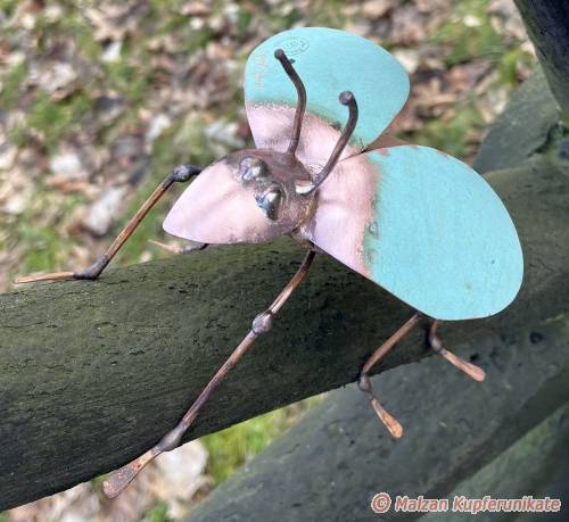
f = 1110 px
1. Seen from the camera, which is farther off, pixel (281, 267) or pixel (426, 414)?
pixel (426, 414)
2. Compute the norm of the vector from pixel (314, 346) to the metal beetle sculpture at (341, 201). [cm] No need to be exact. Digits only.
9
3. Depth estimate for the metal beetle sculpture at (341, 201), please. [cm] No need to be exact. Digits only.
57
4. I want to know how far pixel (314, 346) is from the camera. [cm] No need to be exact. Digits only.
60
5. Depth of pixel (445, 246) from the viewer? [cm] No need to be exact. Digits only.
56
6. What distance is there between pixel (426, 414) and pixel (281, 267)? [cm] No need to be exact. Digits only.
27
